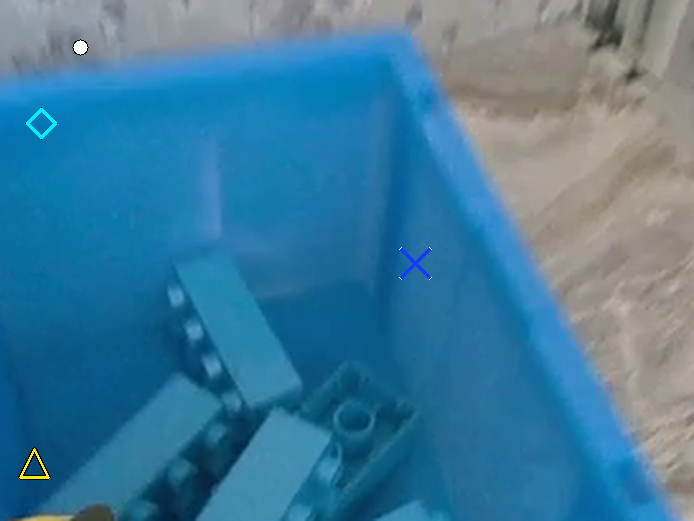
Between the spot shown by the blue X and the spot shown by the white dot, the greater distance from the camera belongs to the spot shown by the white dot.
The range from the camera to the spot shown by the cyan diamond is 301 mm.
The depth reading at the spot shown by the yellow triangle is 335 mm.
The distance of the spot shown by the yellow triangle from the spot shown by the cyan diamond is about 109 mm.
